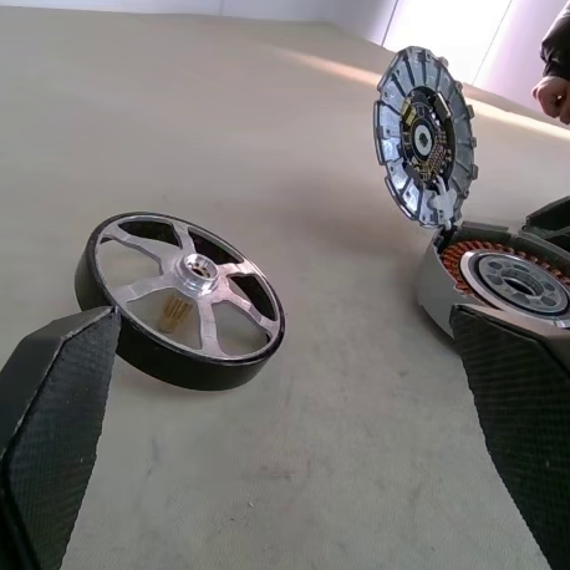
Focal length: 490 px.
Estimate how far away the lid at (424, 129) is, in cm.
24.8
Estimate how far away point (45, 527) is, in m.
0.066
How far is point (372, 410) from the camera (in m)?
0.189
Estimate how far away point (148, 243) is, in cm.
19.0
